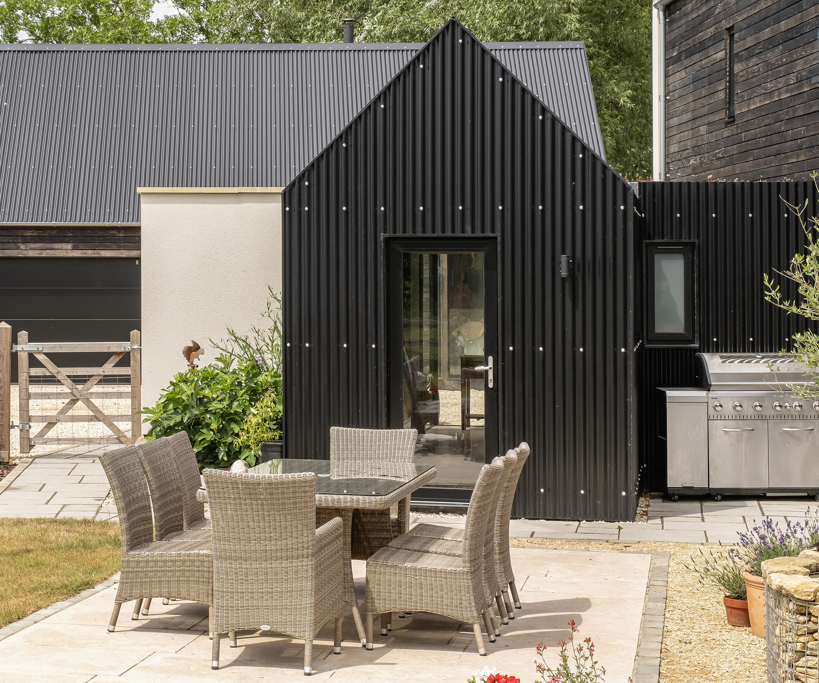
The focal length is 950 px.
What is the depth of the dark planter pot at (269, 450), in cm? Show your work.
Edges: (260, 450), (283, 450)
Real size ≈ 21.5 cm
Size in the image = 283 - 260 = 23 px
Distance from the camera = focal length × real size / size in the image = 950 × 21.5 / 23 = 888.0 cm
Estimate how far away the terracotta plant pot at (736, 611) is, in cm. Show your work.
Edges: (736, 599), (736, 626)
Real size ≈ 15.0 cm
Size in the image = 626 - 599 = 27 px
Distance from the camera = focal length × real size / size in the image = 950 × 15.0 / 27 = 527.8 cm
